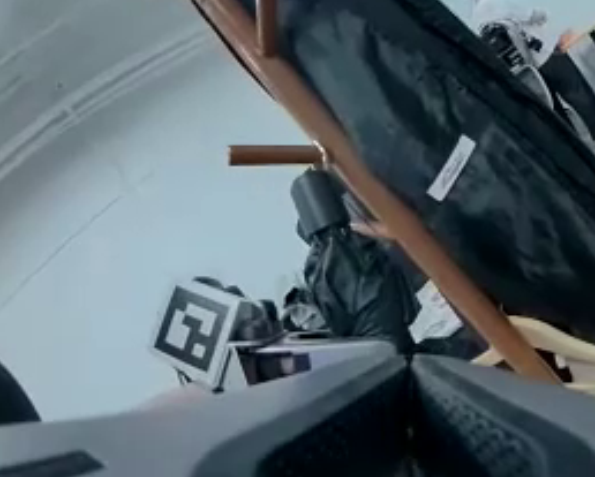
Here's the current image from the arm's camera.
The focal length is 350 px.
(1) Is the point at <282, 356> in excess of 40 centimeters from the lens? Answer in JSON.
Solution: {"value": false}
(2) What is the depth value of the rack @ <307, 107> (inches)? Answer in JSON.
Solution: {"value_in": 12.5}
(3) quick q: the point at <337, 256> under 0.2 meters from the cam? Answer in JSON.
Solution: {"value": false}
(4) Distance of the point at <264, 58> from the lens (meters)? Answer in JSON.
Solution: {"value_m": 0.314}
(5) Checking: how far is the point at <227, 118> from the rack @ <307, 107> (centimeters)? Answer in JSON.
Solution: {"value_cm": 307.3}
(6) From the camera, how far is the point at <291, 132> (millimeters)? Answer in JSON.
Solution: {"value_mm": 3231}
